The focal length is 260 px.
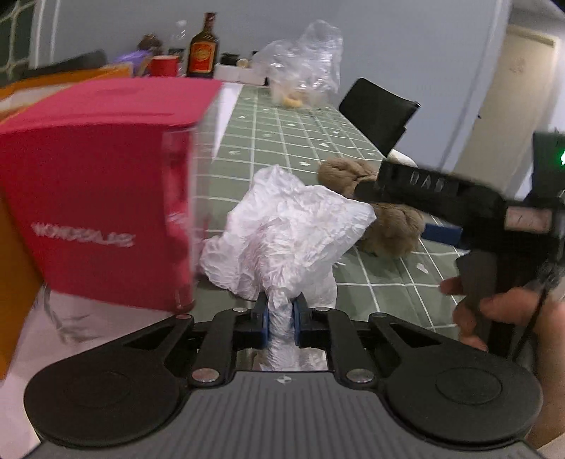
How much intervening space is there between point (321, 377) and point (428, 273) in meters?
0.23

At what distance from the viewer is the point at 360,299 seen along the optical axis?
19.5 cm

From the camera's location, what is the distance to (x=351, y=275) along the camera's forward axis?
21.3 centimetres

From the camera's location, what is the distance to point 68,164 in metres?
0.08

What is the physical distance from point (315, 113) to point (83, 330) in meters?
0.67

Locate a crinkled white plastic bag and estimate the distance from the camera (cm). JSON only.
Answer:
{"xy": [286, 240], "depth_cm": 15.3}

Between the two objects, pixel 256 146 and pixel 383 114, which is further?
pixel 383 114

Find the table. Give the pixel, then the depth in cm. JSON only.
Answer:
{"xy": [283, 141], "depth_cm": 41.8}

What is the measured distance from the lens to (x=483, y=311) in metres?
0.13

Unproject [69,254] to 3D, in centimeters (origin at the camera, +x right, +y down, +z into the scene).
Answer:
(-12.2, 0.9, 11.5)

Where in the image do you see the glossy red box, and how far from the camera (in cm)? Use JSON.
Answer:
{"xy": [95, 197], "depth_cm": 9.4}

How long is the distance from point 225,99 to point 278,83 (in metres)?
0.14

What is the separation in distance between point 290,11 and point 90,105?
101.9 centimetres

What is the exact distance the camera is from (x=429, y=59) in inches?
34.29

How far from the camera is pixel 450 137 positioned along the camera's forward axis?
1.17 m

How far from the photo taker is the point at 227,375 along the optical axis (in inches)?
2.38

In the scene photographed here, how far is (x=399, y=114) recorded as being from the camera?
537 millimetres

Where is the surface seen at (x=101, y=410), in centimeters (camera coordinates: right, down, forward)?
(-4.0, 3.8, 3.9)

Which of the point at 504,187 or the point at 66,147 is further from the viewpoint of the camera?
the point at 504,187

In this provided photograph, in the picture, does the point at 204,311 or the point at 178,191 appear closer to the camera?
the point at 178,191
